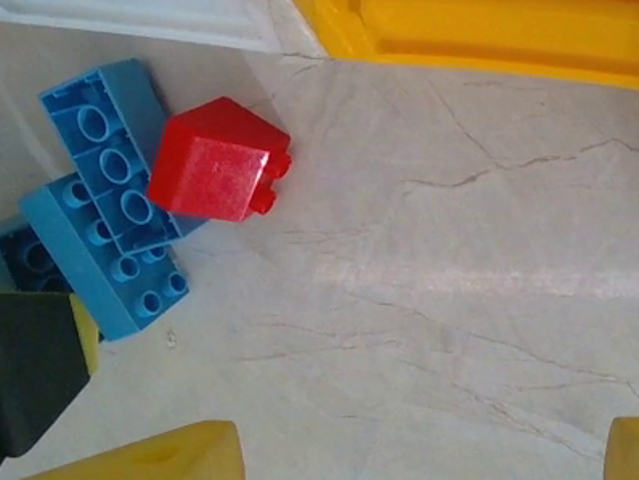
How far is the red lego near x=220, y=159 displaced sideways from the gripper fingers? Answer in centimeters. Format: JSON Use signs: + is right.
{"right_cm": -6.3}

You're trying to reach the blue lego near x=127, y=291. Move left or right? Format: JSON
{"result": "left"}

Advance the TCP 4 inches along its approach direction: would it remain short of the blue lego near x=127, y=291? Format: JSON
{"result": true}

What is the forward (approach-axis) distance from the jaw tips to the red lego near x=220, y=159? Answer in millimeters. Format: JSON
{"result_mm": 121}

